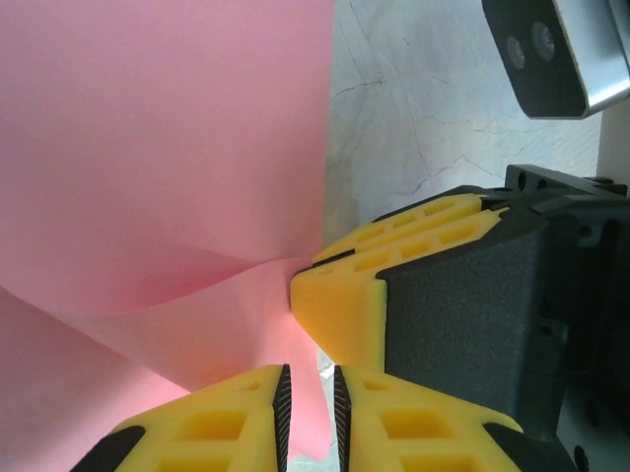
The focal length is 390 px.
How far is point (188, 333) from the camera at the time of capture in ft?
0.331

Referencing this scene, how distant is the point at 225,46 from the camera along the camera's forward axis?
0.321ft

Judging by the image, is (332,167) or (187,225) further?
(332,167)

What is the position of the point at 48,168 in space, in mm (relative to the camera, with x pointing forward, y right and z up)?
(75, -53, 13)

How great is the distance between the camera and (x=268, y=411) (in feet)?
0.218

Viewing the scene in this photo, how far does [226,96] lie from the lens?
10.1 cm

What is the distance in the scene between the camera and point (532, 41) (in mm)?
107

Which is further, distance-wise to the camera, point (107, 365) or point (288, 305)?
point (288, 305)

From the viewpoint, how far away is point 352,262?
0.365ft

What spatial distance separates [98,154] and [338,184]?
3.14 inches

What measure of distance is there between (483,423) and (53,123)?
0.313 feet

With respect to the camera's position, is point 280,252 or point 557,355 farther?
point 280,252

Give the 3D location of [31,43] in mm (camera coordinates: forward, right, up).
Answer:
(70, -52, 35)

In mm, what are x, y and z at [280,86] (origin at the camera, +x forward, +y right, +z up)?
(113, -10, 44)

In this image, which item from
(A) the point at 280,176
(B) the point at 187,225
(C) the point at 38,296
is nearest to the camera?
(C) the point at 38,296

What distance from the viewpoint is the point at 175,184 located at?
0.094m

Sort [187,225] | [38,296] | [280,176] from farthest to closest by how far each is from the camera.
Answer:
[280,176]
[187,225]
[38,296]

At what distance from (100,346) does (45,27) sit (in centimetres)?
6.6

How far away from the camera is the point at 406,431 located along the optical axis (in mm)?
71

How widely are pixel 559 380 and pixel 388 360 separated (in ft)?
0.142

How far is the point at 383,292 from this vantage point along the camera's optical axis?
92 mm

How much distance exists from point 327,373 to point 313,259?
0.172ft

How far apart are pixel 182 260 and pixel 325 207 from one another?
5.6cm
